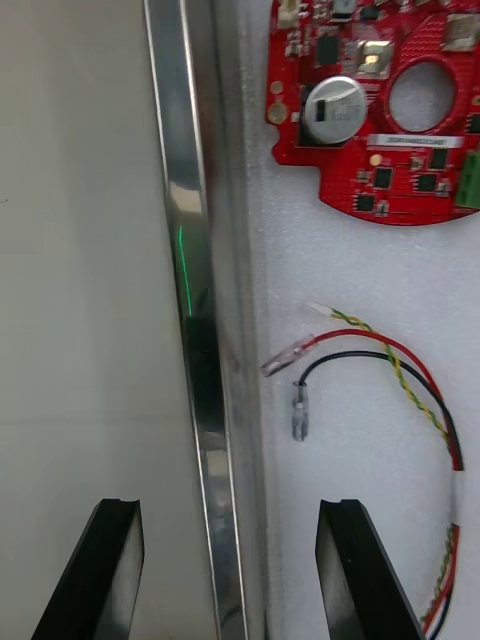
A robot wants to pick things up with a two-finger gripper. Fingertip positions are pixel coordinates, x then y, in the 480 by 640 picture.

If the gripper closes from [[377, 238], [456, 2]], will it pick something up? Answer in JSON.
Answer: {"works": false, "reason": "misses"}

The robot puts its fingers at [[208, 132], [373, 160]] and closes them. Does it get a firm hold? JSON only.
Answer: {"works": false, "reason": "slips"}

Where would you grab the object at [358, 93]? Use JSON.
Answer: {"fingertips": [[301, 46], [354, 175]]}

